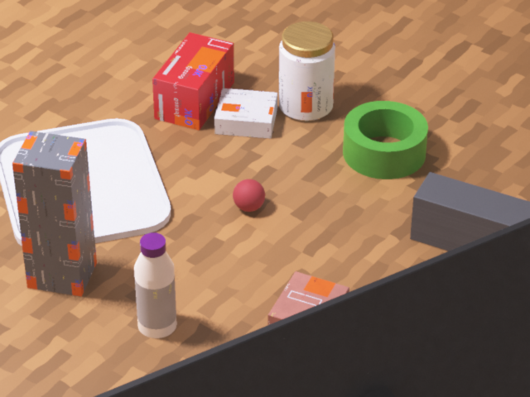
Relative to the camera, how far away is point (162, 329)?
1.945m

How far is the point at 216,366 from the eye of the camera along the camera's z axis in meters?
1.368

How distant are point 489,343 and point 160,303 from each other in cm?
49.1

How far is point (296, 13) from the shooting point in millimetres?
2496

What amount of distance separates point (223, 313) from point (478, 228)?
1.109 feet

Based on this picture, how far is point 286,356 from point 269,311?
1.900ft

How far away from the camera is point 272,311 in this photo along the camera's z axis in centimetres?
194.9

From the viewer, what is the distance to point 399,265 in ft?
6.742

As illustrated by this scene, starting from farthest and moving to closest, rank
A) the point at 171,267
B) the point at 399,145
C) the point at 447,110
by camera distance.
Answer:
the point at 447,110 > the point at 399,145 > the point at 171,267

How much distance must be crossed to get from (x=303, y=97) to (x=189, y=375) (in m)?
0.949

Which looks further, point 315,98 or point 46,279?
point 315,98

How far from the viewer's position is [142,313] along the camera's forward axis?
193.4 cm

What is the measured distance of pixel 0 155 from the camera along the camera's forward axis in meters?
2.219

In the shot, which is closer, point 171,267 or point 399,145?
point 171,267

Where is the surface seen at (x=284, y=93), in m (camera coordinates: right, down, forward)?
(0.027, -0.147, 2.268)

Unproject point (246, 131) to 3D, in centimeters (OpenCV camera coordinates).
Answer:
(-2.6, -9.4, 225.1)

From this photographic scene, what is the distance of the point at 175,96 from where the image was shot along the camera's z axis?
7.368 feet
